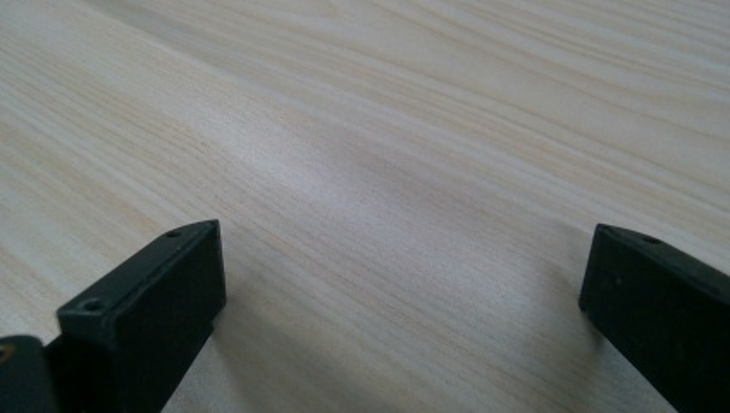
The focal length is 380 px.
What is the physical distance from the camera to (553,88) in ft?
0.433

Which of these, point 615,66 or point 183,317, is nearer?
point 183,317

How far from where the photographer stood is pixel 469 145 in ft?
0.395

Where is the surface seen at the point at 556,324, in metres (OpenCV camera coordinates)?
(0.049, 0.030, 0.095)

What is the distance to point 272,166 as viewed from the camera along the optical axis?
11.6 cm

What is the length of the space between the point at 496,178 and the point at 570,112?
0.130 feet

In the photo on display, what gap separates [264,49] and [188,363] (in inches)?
4.45

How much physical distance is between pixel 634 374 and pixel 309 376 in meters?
0.078

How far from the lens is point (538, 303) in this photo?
0.320 feet

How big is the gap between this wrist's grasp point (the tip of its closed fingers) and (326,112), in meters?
0.046

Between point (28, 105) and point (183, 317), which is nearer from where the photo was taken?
point (183, 317)

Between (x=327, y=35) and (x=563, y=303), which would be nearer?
(x=563, y=303)

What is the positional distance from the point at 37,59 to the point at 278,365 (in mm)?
144

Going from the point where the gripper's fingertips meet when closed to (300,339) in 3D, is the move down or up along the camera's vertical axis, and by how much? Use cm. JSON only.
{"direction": "down", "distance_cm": 2.7}

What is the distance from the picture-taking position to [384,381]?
0.291ft

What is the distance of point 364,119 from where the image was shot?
12.5 centimetres

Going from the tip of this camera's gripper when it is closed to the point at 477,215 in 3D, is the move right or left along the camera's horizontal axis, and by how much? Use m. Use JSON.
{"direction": "right", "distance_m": 0.024}

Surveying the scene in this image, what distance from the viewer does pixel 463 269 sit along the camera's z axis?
0.333 feet

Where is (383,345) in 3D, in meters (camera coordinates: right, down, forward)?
(0.005, 0.034, 0.092)

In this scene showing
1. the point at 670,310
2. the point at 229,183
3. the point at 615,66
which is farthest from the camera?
the point at 615,66

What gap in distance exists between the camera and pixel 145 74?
0.440 ft

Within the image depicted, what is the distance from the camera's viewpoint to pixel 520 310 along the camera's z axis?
97 millimetres

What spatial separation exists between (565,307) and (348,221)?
2.44 inches

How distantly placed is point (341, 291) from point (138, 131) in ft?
0.282

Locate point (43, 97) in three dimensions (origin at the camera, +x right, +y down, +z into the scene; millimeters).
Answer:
(-111, -38, 129)

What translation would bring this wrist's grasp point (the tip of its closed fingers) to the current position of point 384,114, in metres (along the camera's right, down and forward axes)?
(-0.002, -0.037, 0.014)

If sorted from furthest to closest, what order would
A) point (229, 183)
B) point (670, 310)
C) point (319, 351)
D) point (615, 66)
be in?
point (615, 66), point (229, 183), point (319, 351), point (670, 310)
